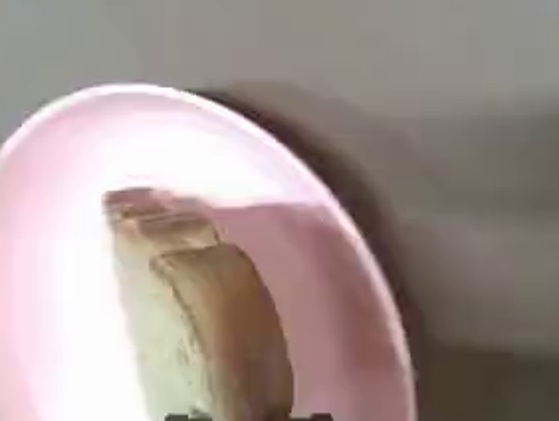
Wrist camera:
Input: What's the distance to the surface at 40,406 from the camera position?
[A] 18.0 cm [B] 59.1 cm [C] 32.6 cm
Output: [C]
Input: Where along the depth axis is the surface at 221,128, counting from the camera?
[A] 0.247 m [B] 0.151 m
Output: [A]
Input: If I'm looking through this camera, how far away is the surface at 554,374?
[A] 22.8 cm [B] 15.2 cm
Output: [A]
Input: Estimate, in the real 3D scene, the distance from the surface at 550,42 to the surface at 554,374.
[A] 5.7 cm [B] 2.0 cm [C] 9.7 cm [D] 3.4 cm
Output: [C]
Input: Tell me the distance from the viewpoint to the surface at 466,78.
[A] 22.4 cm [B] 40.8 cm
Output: [A]
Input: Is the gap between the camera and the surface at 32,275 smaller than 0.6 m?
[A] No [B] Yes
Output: [B]
